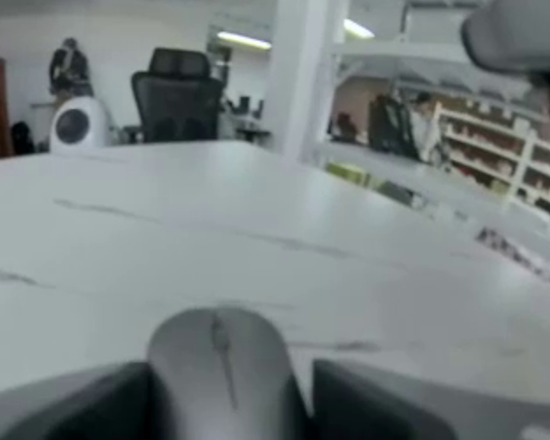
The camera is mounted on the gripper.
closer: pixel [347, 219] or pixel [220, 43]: pixel [347, 219]
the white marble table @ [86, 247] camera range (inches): 6.9
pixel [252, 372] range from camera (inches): 3.3
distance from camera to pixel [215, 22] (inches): 162.2
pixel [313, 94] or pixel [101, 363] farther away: pixel [313, 94]
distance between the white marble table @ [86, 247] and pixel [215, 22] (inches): 213.5
